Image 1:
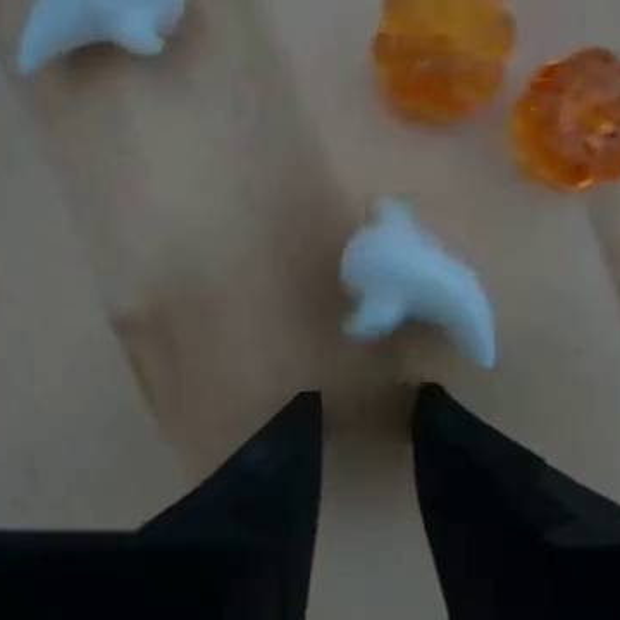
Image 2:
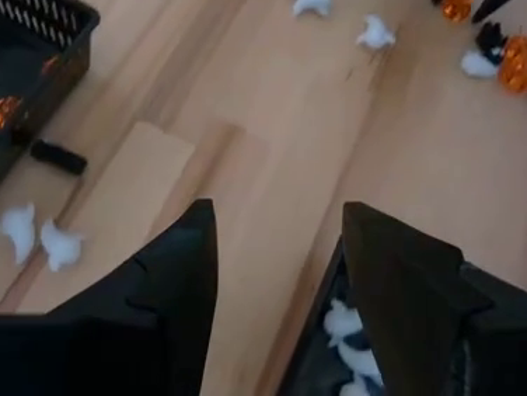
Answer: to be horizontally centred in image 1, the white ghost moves left.
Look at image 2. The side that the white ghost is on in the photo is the left.
